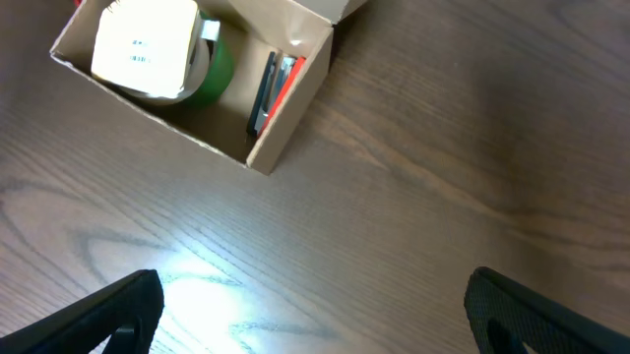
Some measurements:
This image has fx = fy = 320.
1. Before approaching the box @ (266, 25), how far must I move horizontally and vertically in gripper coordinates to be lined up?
0.047 m left, 0.076 m up.
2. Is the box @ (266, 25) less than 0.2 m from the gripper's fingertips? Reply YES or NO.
NO.
